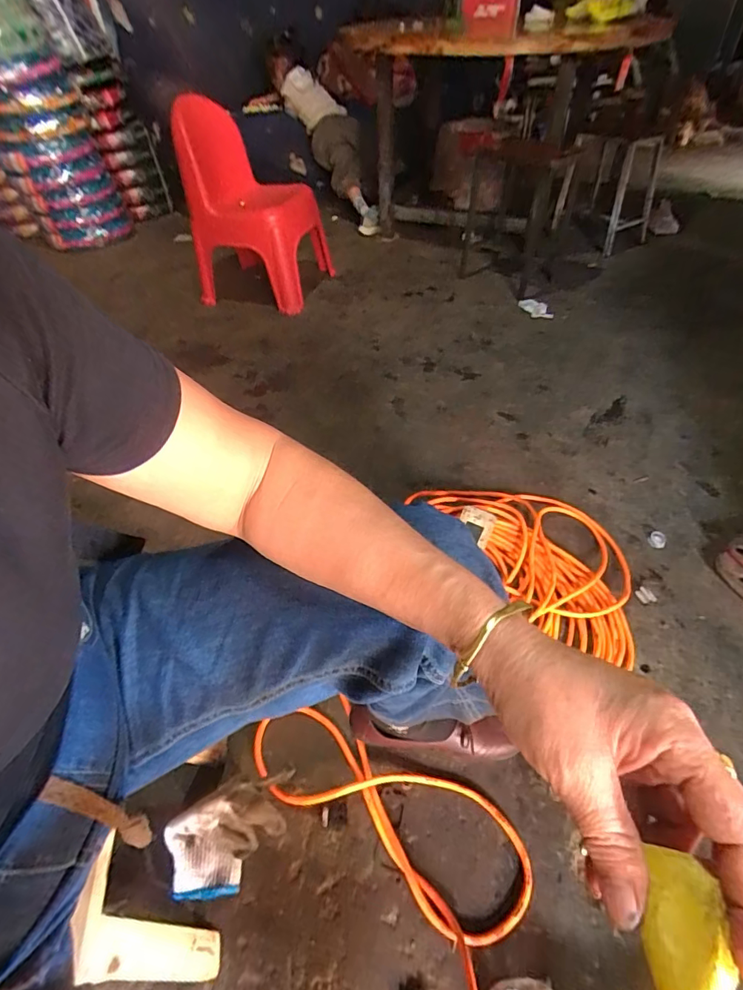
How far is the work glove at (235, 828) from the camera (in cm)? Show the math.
Edge pixels: (163, 830), (286, 830)
Actual size ≈ 15.0 cm
Size in pixels = 286 - 163 = 123 px
Focal length ≈ 470 px
Distance from the camera = focal length · actual size / size in pixels = 470 · 15.0 / 123 = 57.3 cm
